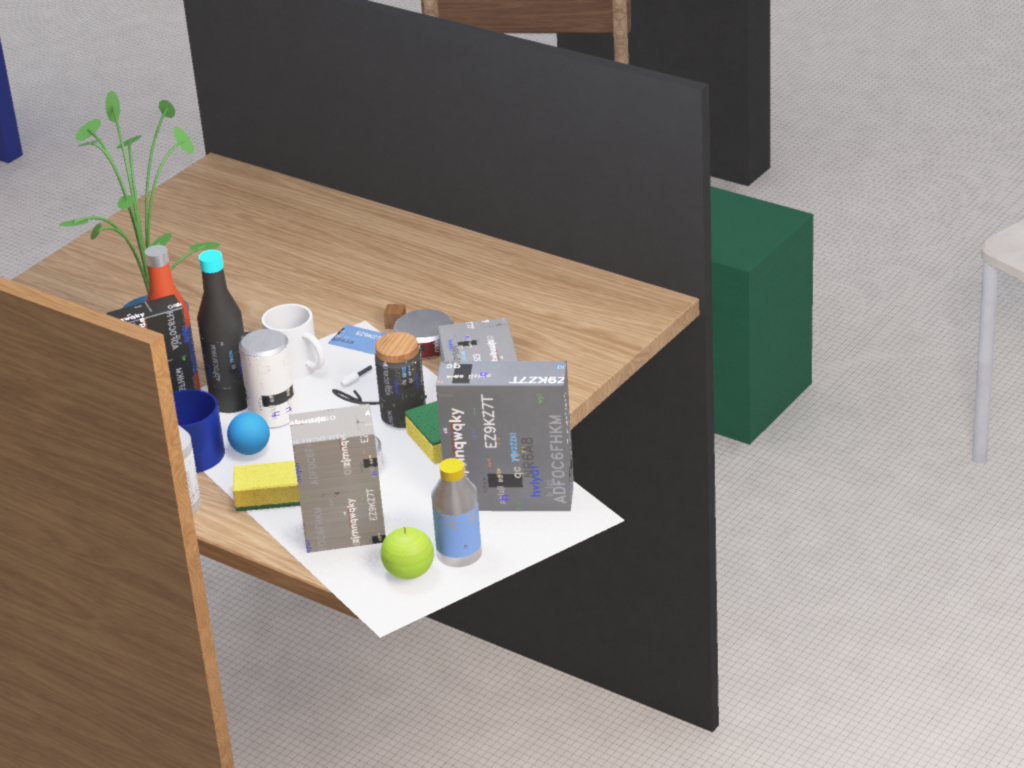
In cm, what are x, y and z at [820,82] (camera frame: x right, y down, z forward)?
(74.4, -72.7, 580.2)

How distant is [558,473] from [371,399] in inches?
14.98

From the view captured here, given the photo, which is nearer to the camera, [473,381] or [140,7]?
[473,381]

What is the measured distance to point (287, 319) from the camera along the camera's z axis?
335.8cm

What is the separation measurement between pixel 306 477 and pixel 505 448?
252mm

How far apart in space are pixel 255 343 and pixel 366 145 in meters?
0.605

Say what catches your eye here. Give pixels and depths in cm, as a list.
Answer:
- mug (297, 336): 329.9 cm
- block (393, 314): 341.6 cm

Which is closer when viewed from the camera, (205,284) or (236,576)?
(205,284)

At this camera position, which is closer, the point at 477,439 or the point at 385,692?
the point at 477,439

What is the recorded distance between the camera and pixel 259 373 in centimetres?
318.5

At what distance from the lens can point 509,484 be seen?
302.6 centimetres

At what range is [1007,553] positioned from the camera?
4241mm

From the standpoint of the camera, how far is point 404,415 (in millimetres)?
3202

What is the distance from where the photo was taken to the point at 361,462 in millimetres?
2939

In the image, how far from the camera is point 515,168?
11.597 feet

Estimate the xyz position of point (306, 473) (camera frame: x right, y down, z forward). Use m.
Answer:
(-0.251, 0.109, 2.937)

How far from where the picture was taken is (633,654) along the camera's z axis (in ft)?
12.854

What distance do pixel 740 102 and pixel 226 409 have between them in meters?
2.298
